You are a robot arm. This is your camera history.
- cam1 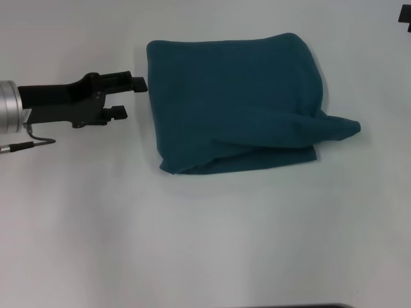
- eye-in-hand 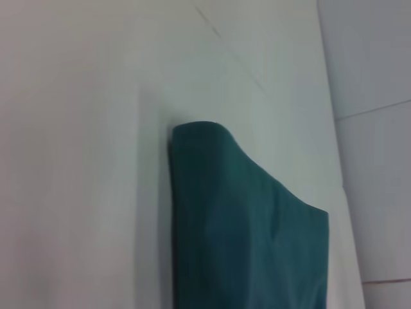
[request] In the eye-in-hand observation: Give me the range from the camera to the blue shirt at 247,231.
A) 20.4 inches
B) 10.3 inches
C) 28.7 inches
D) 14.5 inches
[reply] B)
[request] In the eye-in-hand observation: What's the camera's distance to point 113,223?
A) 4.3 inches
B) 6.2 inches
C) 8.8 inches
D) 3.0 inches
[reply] C)
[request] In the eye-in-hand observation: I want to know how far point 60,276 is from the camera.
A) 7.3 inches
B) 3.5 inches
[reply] A)
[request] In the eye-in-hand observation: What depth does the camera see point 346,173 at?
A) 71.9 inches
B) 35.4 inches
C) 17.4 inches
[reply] B)
